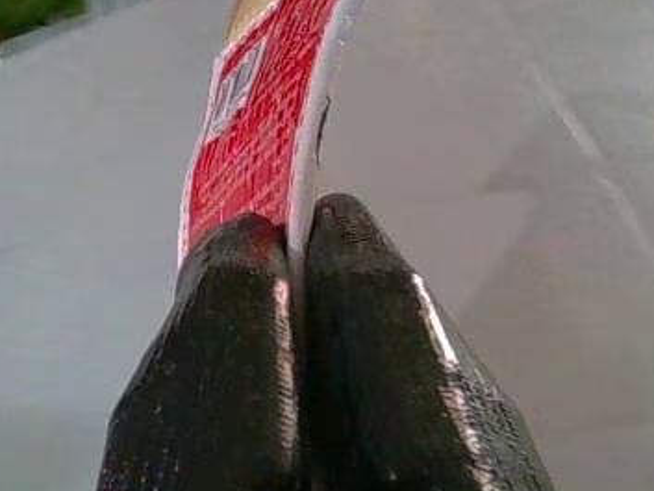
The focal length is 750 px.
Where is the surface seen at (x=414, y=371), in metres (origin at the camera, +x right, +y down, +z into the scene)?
(0.007, 0.010, 0.066)

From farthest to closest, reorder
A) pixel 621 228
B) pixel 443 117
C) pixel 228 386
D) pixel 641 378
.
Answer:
pixel 443 117 → pixel 621 228 → pixel 641 378 → pixel 228 386

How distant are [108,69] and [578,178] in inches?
9.16

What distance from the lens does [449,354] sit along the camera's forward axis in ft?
0.225

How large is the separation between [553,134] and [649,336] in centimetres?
11.4

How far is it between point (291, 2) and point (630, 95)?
25.0 cm

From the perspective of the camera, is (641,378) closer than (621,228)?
Yes

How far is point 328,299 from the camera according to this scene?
0.074 metres

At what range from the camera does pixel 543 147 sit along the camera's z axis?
30.9 centimetres

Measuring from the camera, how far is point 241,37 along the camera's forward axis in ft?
0.514

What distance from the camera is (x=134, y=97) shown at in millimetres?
352

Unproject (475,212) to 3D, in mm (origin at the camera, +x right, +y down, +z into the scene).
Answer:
(51, -12, 276)

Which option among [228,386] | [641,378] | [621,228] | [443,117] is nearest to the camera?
[228,386]

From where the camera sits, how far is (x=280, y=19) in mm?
134

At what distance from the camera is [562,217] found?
0.272 meters

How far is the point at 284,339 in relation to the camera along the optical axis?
0.224 feet

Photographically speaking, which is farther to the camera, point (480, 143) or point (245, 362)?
point (480, 143)

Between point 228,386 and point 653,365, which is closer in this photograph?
point 228,386

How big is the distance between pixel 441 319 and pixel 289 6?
79mm

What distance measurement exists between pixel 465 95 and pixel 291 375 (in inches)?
11.67

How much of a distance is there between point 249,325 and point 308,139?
0.128ft

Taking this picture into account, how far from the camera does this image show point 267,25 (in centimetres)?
14.2

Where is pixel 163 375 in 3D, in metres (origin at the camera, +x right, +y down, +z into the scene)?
(-0.014, 0.011, 0.065)
